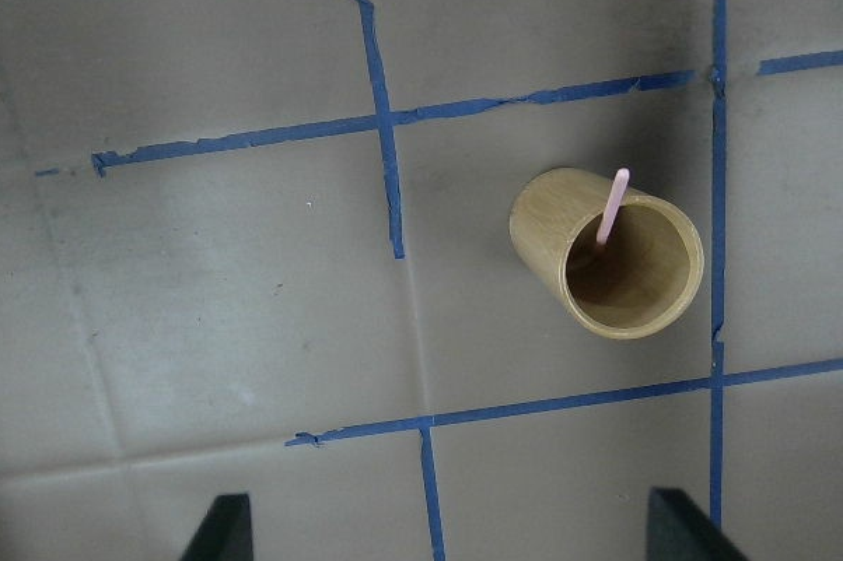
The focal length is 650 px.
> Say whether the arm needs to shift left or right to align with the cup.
right
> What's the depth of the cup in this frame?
around 420 mm
